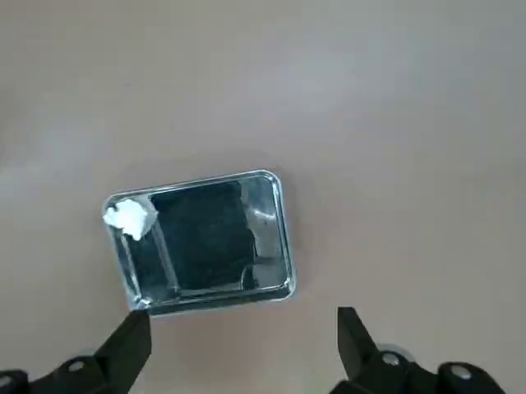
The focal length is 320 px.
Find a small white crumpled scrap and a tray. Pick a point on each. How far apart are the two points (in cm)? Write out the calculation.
Small white crumpled scrap: pixel (130, 217), depth ≈ 47.6 cm
Tray: pixel (200, 242), depth ≈ 48.2 cm
Offset across the image ≈ 11.2 cm
Depth offset = 48.2 − 47.6 = 0.6 cm
Total distance = √(offset across the image² + depth offset²) = √(11.2² + 0.6²) = 11.2 cm
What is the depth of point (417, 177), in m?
0.455
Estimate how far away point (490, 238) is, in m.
0.470
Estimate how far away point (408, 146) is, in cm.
44.6
